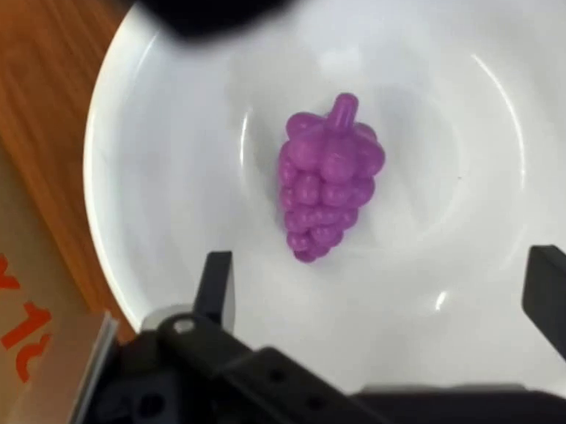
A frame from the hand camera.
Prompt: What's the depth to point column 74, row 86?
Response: Around 26.1 centimetres.

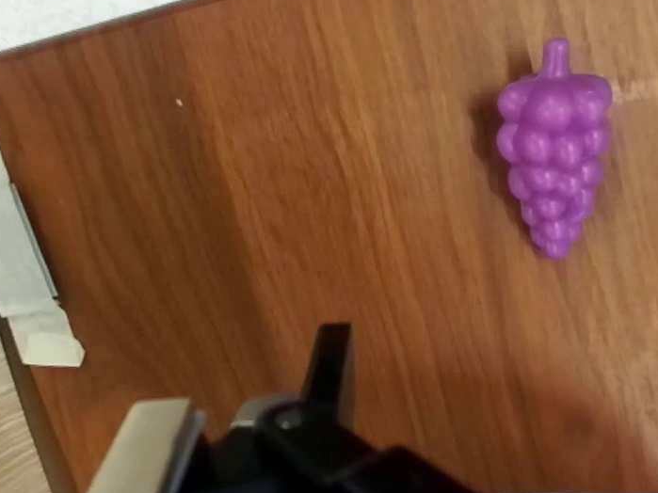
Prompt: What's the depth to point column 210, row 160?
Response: Around 28.5 centimetres.

